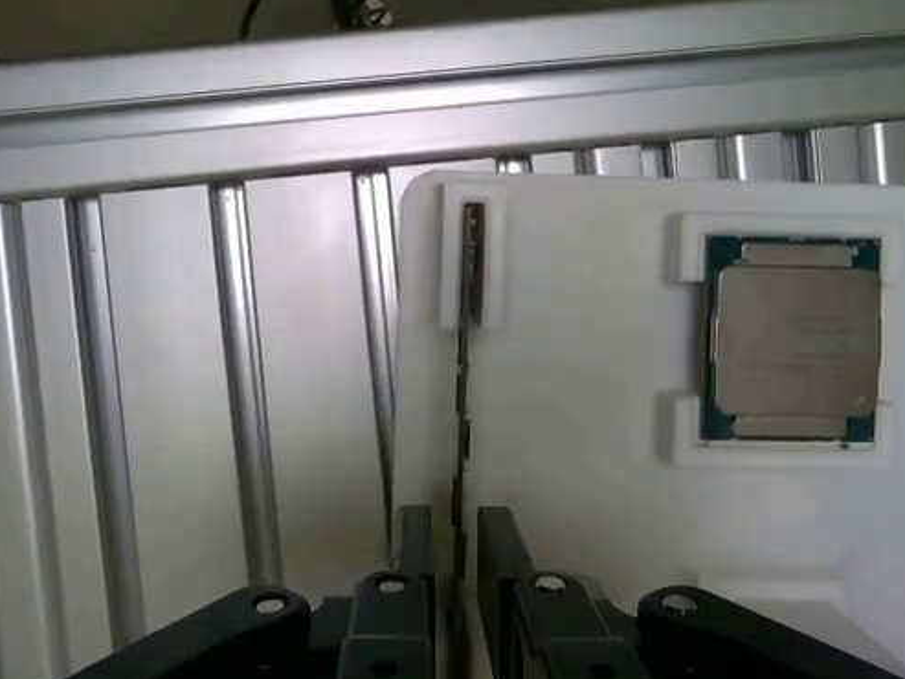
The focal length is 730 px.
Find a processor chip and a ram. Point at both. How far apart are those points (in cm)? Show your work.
Processor chip: at (790, 338), depth: about 18.0 cm
Ram: at (459, 397), depth: about 19.1 cm
Gap across the image: about 8.4 cm
Depth gap = 19.1 - 18.0 = 1.1 cm
Straight-line distance = sqrt(gap across the image^2 + depth gap^2) = sqrt(8.4^2 + 1.1^2) = 8.5 cm
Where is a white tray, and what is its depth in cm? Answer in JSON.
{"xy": [588, 435], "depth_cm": 19.2}
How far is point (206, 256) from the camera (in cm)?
19.9
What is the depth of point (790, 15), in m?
0.201
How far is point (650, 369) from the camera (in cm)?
19.2
